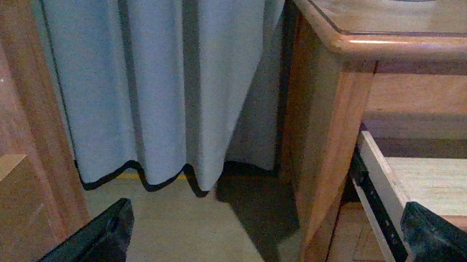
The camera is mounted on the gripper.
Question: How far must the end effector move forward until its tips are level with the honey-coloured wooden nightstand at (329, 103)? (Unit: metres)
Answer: 0.301 meters

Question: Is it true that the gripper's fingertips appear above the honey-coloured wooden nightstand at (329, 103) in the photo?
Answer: no

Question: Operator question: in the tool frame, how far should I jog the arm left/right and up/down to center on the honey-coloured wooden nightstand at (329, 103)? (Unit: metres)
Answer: right by 0.105 meters / down by 0.095 meters

